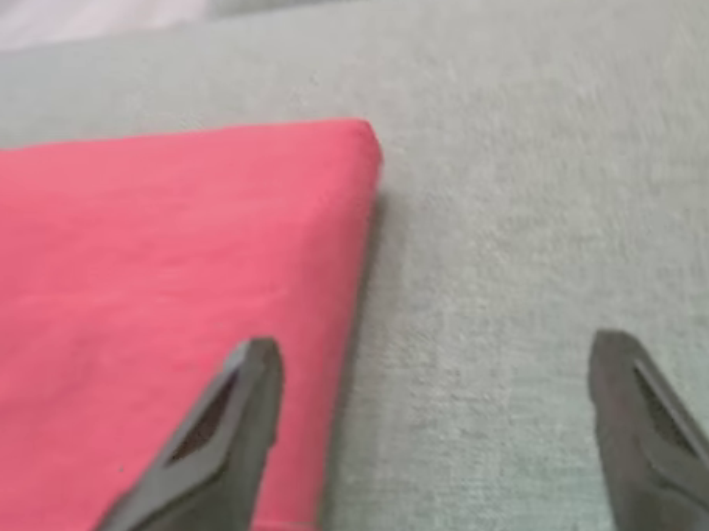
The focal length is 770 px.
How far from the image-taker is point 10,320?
0.165 m

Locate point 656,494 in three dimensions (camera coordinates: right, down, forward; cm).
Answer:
(3.2, 2.4, 7.7)

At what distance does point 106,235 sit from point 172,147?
42 mm

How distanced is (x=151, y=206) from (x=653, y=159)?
0.446 ft

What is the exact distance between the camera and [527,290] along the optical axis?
186mm

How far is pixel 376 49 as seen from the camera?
31.0 cm

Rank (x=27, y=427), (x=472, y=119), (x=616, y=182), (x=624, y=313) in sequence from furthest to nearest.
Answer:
(x=472, y=119) → (x=616, y=182) → (x=624, y=313) → (x=27, y=427)

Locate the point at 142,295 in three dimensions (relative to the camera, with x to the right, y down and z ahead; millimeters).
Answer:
(-44, 6, 166)

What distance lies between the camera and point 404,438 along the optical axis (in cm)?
16.3

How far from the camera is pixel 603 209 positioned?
0.658 ft

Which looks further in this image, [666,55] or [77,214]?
[666,55]

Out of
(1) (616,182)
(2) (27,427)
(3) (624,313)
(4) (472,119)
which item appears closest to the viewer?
(2) (27,427)

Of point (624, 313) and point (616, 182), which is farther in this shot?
point (616, 182)

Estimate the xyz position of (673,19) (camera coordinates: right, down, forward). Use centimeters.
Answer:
(11.9, -9.2, 28.0)

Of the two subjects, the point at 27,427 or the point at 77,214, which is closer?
the point at 27,427

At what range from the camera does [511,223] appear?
20.4 centimetres

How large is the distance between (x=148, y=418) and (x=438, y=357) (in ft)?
0.216

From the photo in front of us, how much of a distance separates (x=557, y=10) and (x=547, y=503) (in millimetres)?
227

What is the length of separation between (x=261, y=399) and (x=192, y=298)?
7.1 cm

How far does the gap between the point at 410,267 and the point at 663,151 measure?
0.082m

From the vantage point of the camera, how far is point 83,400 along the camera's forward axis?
150 millimetres

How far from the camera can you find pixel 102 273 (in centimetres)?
17.3

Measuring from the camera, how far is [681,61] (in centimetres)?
25.2
